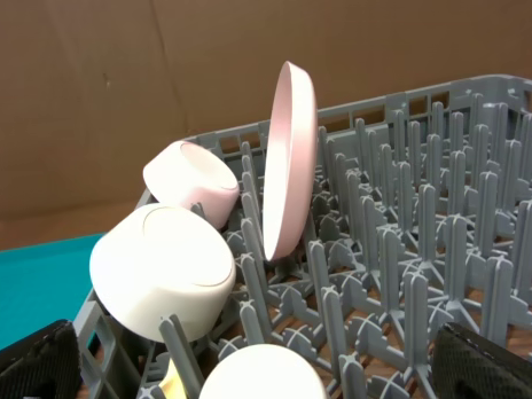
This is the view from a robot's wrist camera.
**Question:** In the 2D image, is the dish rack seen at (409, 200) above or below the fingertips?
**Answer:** In the 2D image, the dish rack seen at (409, 200) is above the fingertips.

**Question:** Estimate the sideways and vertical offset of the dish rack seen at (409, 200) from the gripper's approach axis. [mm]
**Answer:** The alignment correction needed for the dish rack seen at (409, 200) in the tool frame is 164 mm to the right and 89 mm down.

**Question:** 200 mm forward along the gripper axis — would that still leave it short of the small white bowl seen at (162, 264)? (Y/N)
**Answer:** N

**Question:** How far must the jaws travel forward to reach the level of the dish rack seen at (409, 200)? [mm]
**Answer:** The dish rack seen at (409, 200): 292 mm.

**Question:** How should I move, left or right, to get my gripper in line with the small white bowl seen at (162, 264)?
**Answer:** Easy: left.

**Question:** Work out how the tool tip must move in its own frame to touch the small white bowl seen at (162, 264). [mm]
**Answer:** Go 67 mm to the left, 78 mm down and 151 mm forward.

